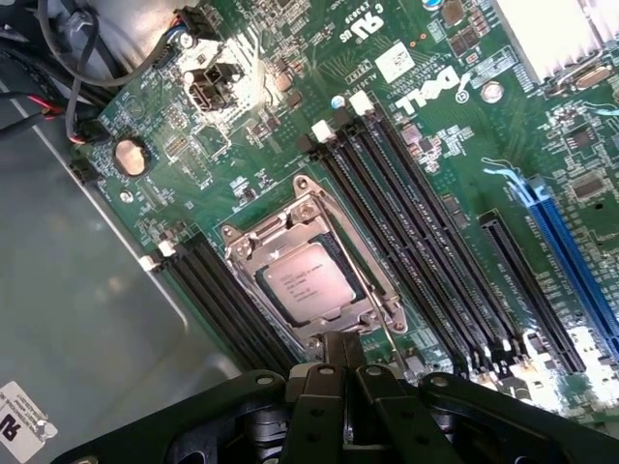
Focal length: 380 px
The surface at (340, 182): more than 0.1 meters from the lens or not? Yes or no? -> yes
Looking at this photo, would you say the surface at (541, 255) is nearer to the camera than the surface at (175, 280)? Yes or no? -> yes
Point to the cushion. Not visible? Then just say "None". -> None
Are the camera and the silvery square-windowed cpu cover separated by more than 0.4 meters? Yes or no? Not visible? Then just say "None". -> no
